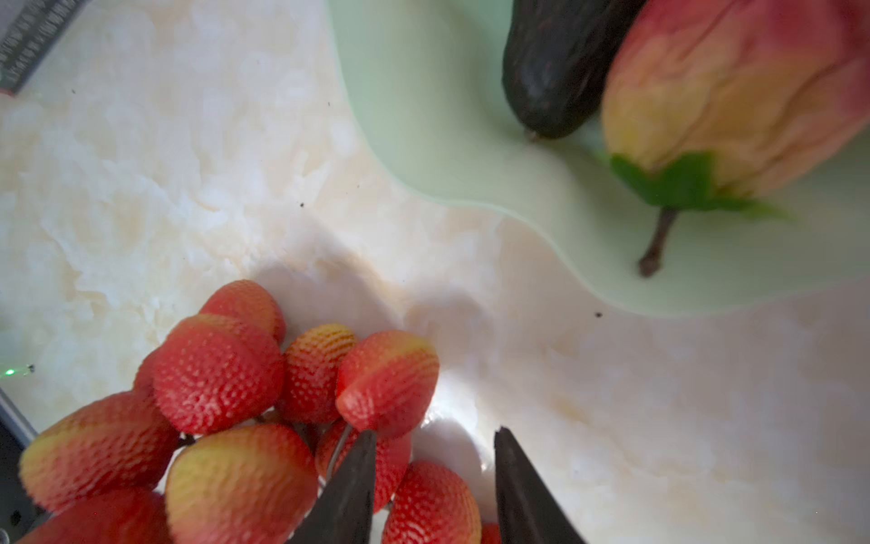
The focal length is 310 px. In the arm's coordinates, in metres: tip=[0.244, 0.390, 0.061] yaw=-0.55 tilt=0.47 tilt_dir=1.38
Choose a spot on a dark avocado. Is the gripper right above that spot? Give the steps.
Dark avocado: pixel (566, 36)
Where the gripper would land: (447, 384)
Offset right in the picture ≈ 0.042 m
Offset up in the picture ≈ 0.114 m
Picture right, in the arm's axes = (cos(yaw), sin(yaw)) = (cos(-0.55), sin(-0.55)) = (0.853, -0.523)
Picture up, in the arm's axes = (-sin(yaw), cos(yaw)) = (0.523, 0.853)
Move = offset right × picture right + offset up × picture up = 0.042 × (0.853, -0.523) + 0.114 × (0.523, 0.853) = (0.095, 0.075) m
New position = tip + move = (0.244, 0.390) + (0.095, 0.075) = (0.339, 0.465) m
Distance to move = √(0.095² + 0.075²) = 0.121 m
Lined up (within 0.02 m)? 0.121 ≥ 0.02, so no
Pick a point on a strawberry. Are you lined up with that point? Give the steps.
Strawberry: pixel (388, 371)
Where the gripper would land: (447, 384)
Offset right in the picture ≈ -0.015 m
Offset up in the picture ≈ 0.018 m
Picture right, in the arm's axes = (cos(yaw), sin(yaw)) = (cos(-0.55), sin(-0.55)) = (0.853, -0.523)
Picture up, in the arm's axes = (-sin(yaw), cos(yaw)) = (0.523, 0.853)
Move = offset right × picture right + offset up × picture up = -0.015 × (0.853, -0.523) + 0.018 × (0.523, 0.853) = (-0.003, 0.023) m
New position = tip + move = (0.244, 0.390) + (-0.003, 0.023) = (0.241, 0.413) m
Distance to move = √((-0.003)² + 0.023²) = 0.023 m
Lined up (within 0.02 m)? 0.023 ≥ 0.02, so no
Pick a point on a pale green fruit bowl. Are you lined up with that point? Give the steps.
Pale green fruit bowl: pixel (753, 257)
Where the gripper would land: (447, 384)
Offset right in the picture ≈ 0.080 m
Offset up in the picture ≈ 0.054 m
Picture right, in the arm's axes = (cos(yaw), sin(yaw)) = (cos(-0.55), sin(-0.55)) = (0.853, -0.523)
Picture up, in the arm's axes = (-sin(yaw), cos(yaw)) = (0.523, 0.853)
Move = offset right × picture right + offset up × picture up = 0.080 × (0.853, -0.523) + 0.054 × (0.523, 0.853) = (0.096, 0.004) m
New position = tip + move = (0.244, 0.390) + (0.096, 0.004) = (0.340, 0.394) m
Distance to move = √(0.096² + 0.004²) = 0.096 m
Lined up (within 0.02 m)? 0.096 ≥ 0.02, so no
